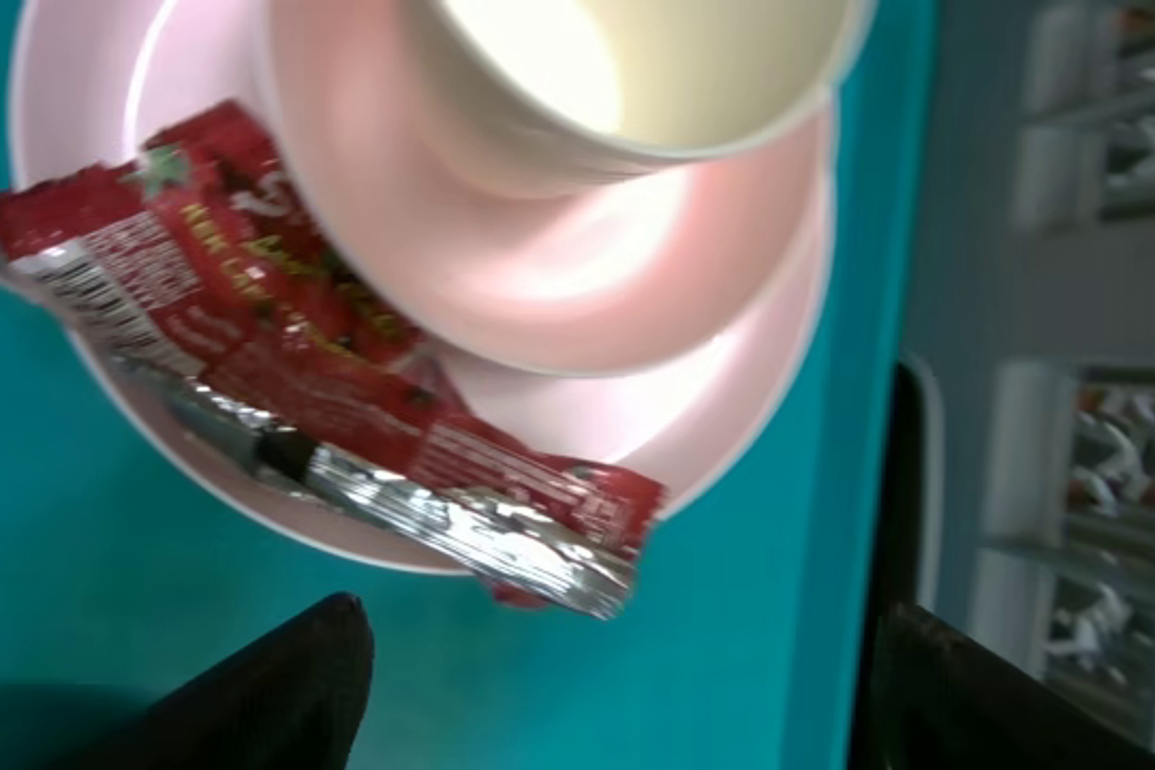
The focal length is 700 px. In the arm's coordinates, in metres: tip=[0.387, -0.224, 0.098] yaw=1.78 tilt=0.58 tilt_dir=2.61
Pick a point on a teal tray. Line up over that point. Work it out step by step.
Teal tray: at (114, 578)
Where the gripper would land: (530, 550)
Offset right in the image: about -0.080 m
Offset up in the image: about -0.013 m
Image right, in the arm's axes = (cos(yaw), sin(yaw)) = (cos(1.78), sin(1.78)) = (-0.208, 0.978)
Image up, in the arm's axes = (-sin(yaw), cos(yaw)) = (-0.978, -0.208)
Move = offset right * image right + offset up * image up = -0.080 * (-0.208, 0.978) + (-0.013) * (-0.978, -0.208) = (0.029, -0.076) m
New position = tip + move = (0.387, -0.224) + (0.029, -0.076) = (0.416, -0.300) m
Length of the move = sqrt(0.029^2 + (-0.076)^2) = 0.081 m
Already lined up (within 0.02 m)? 0.081 >= 0.02, so no
